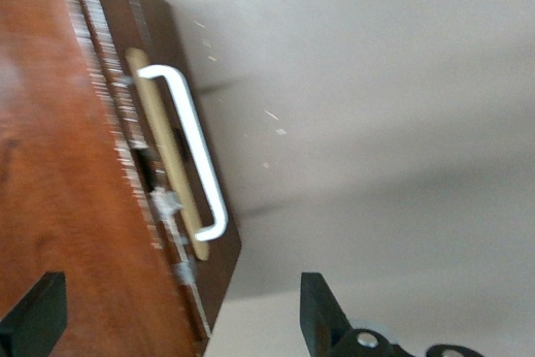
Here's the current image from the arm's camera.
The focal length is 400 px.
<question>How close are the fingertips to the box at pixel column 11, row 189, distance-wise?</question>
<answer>Approx. 24.6 centimetres.</answer>
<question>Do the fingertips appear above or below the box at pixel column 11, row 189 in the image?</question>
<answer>Below.</answer>
